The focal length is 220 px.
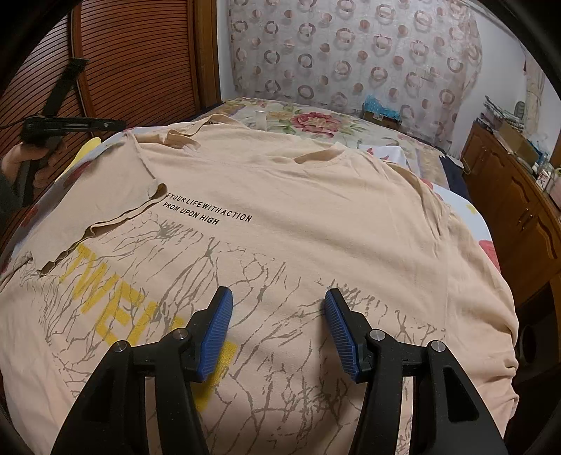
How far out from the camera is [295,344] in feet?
0.37

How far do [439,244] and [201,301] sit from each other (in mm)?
202

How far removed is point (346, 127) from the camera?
0.98 metres

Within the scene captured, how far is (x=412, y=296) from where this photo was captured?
132mm

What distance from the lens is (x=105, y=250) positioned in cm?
15.1

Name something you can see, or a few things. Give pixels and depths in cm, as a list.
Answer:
- peach T-shirt (298, 196): 19.4 cm

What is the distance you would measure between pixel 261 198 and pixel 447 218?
0.633 ft

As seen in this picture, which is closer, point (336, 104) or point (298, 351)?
point (298, 351)

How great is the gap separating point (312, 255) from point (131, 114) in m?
1.09

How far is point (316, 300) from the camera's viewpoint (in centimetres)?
13.2

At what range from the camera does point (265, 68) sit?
60.66 inches

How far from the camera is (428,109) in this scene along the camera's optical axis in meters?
1.23

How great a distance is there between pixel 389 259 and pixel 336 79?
6.208 feet

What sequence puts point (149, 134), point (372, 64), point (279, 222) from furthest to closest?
point (372, 64) → point (149, 134) → point (279, 222)

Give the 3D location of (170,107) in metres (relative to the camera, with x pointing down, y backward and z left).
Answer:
(-0.716, -0.918, 0.598)

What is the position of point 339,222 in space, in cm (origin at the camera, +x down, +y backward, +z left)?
(-1.3, -17.4, -4.9)

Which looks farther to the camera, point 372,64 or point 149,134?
point 372,64

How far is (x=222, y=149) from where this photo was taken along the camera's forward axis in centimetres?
25.1
